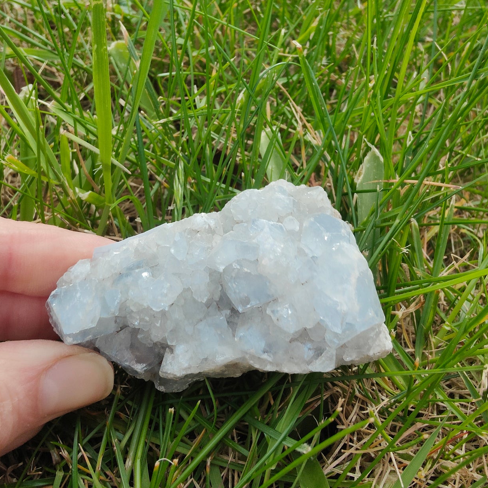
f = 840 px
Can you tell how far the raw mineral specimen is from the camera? 18.0 centimeters
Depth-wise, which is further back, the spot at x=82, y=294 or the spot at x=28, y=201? the spot at x=28, y=201
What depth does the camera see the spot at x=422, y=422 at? 19.0 centimeters
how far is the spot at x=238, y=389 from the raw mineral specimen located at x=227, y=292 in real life 2.8 centimeters
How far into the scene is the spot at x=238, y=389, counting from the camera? 19.5 centimeters
